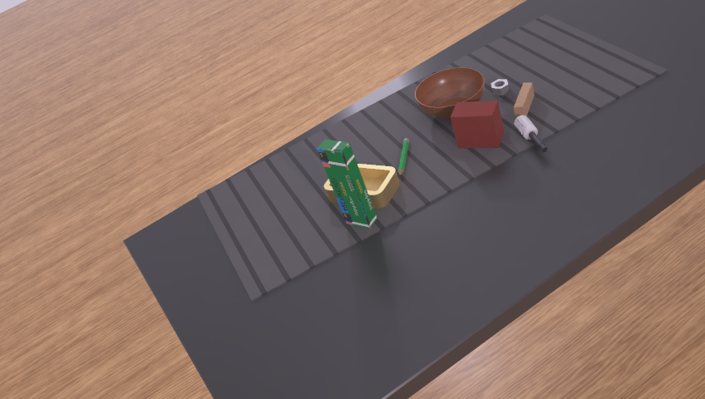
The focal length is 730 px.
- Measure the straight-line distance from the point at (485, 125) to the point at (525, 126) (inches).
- 2.3 inches.
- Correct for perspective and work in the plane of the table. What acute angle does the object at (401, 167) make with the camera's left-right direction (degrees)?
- 80 degrees.
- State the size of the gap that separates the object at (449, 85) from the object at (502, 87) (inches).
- 0.7 inches.
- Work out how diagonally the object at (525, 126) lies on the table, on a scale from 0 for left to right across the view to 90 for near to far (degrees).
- 77 degrees.
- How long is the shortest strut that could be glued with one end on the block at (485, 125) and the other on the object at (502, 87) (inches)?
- 3.8 inches.
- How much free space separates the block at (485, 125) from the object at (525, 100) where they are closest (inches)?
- 1.2 inches.
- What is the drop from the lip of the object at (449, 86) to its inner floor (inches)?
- 1.5 inches.
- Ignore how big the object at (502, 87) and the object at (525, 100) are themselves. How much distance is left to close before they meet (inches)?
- 1.2 inches.
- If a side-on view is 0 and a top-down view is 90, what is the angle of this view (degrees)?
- 37 degrees.
